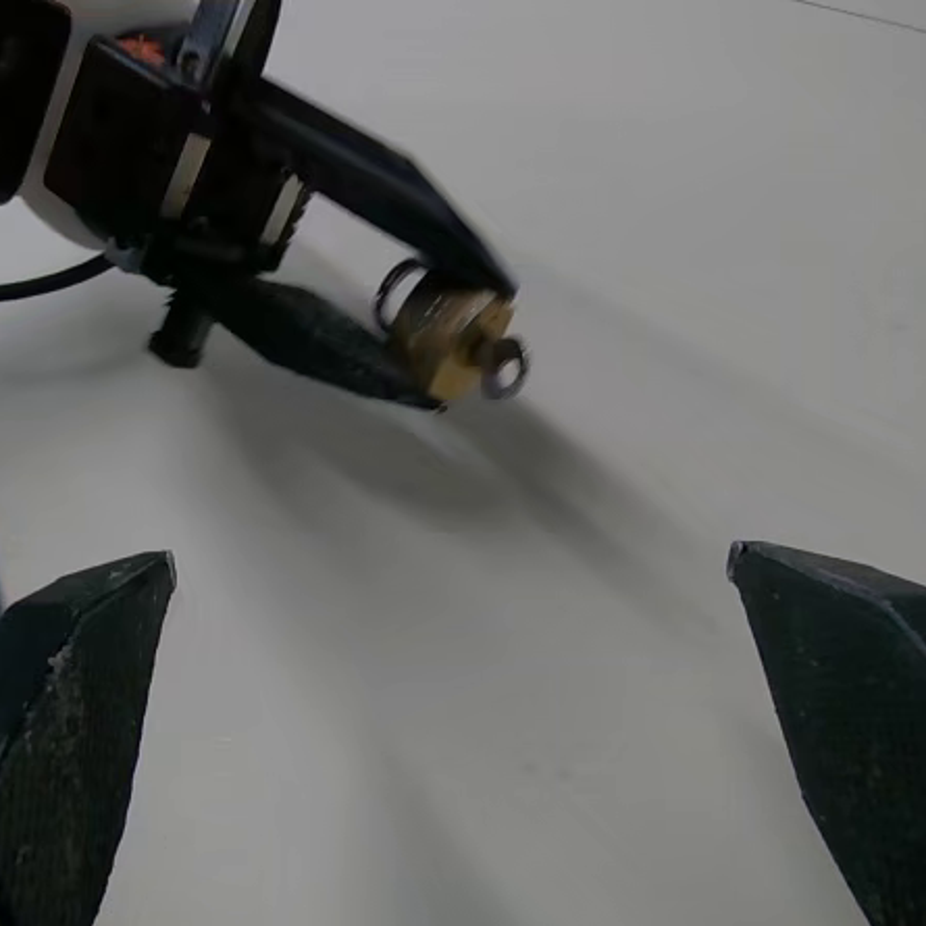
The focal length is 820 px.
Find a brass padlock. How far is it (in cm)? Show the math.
Pixel: (448, 331)
Endpoints: (429, 391), (471, 287)
Apparent span = sqrt((471 - 429)**2 + (391 - 287)**2) = 112 px
Real span ~ 2.3 cm
Depth = focal length * real span / apparent span = 820 * 2.3 / 112 = 16.8 cm
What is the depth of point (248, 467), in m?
0.236
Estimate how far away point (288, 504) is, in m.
0.224
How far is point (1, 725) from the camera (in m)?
0.062
